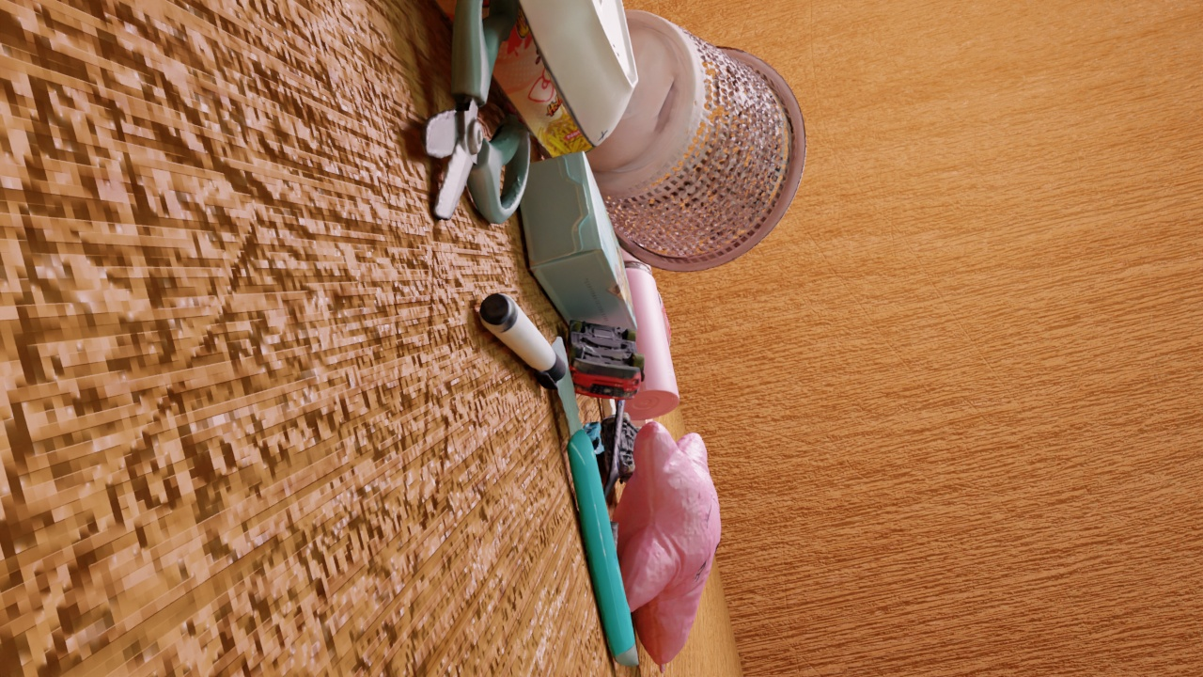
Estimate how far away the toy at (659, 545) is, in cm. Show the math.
Edge pixels: (696, 432), (638, 639)
True span across the line of sight ≈ 16.1 cm
Span in pixels = sqrt((696 - 638)^2 + (639 - 432)^2) = 215 px
Focal length ≈ 860 px
Depth = focal length * true span / span in pixels = 860 * 16.1 / 215 = 64.4 cm
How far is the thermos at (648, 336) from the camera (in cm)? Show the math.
Edge pixels: (637, 259), (641, 423)
True span across the line of sight ≈ 17.1 cm
Span in pixels = sqrt((641 - 637)^2 + (423 - 259)^2) = 164 px
Depth = focal length * true span / span in pixels = 860 * 17.1 / 164 = 89.7 cm
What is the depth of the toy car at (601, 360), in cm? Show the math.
Edge pixels: (606, 326), (606, 398)
True span across the line of sight ≈ 4.9 cm
Span in pixels = 398 - 326 = 72 px
Depth = focal length * true span / span in pixels = 860 * 4.9 / 72 = 58.5 cm
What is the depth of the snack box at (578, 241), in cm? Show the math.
Edge pixels: (550, 158), (589, 323)
True span across the line of sight ≈ 12.4 cm
Span in pixels = sqrt((589 - 550)^2 + (323 - 158)^2) = 170 px
Depth = focal length * true span / span in pixels = 860 * 12.4 / 170 = 62.7 cm
